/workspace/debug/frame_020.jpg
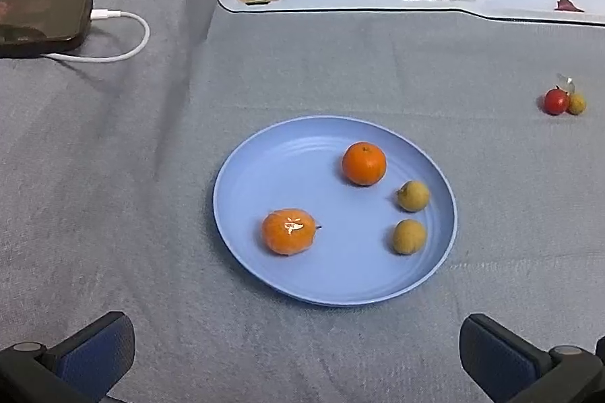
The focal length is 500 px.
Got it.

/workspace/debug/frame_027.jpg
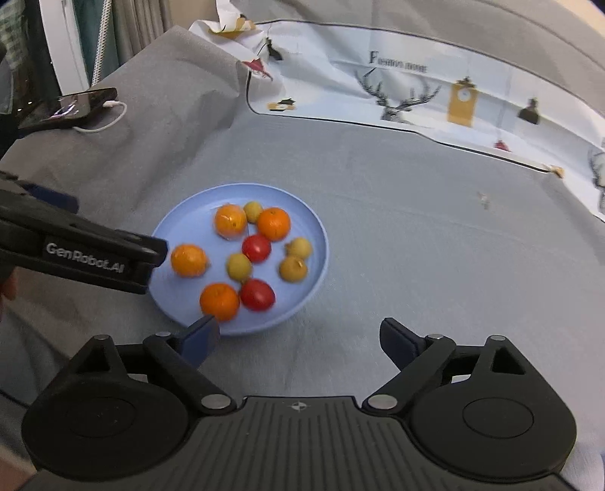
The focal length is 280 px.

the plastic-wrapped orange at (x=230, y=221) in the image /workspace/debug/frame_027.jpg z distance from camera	30.1 cm
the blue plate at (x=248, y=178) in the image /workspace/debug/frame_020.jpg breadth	20.0 cm
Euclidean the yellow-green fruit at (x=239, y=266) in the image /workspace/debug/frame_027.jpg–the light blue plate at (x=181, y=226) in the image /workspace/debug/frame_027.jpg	9.9 cm
